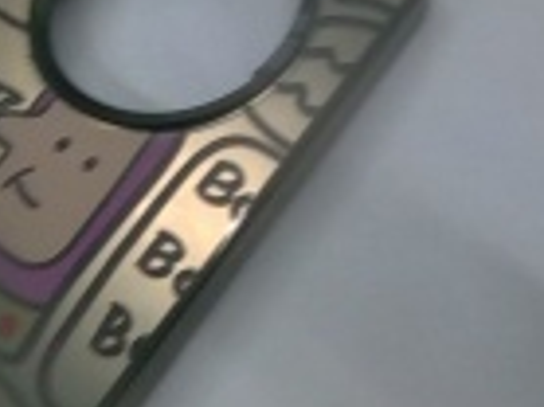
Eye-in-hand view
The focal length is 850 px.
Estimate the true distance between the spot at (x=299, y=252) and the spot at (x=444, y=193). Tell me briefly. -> Estimated: 1.1 inches.
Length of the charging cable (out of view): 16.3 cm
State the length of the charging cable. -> 16.3 cm
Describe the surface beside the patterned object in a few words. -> Plain, pale grey surface
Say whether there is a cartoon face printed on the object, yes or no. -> Yes, there is.
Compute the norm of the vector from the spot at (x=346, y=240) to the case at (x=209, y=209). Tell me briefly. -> Roughly 0.9 inches in a straight line.
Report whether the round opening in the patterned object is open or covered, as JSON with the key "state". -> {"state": "open"}
